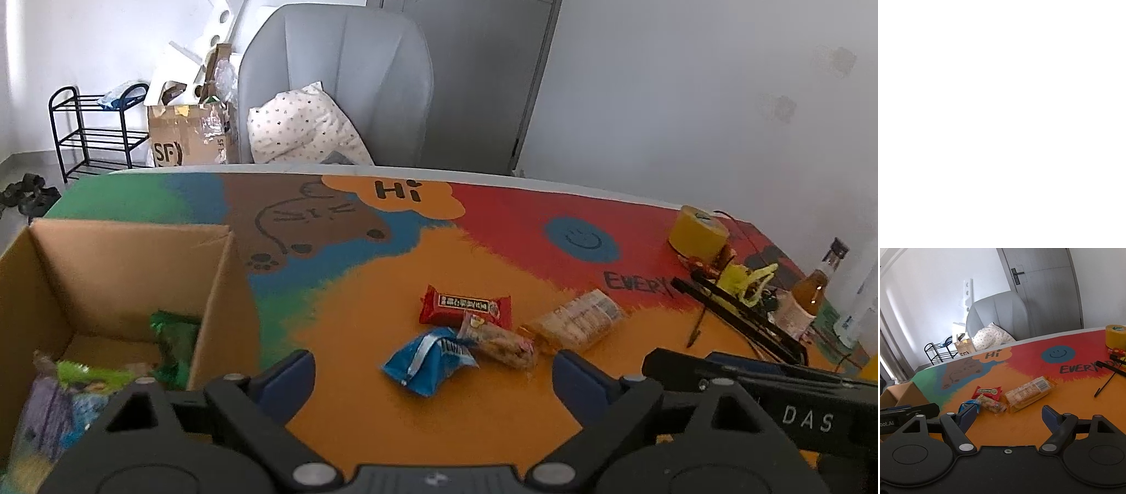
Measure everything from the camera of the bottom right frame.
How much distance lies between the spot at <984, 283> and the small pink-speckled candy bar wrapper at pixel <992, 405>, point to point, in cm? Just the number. 185
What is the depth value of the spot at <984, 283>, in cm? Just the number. 162
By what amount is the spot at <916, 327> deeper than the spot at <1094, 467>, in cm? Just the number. 216
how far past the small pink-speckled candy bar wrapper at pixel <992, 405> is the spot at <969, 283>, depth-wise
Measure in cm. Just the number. 136
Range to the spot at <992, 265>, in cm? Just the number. 146
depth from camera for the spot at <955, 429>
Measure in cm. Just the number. 7
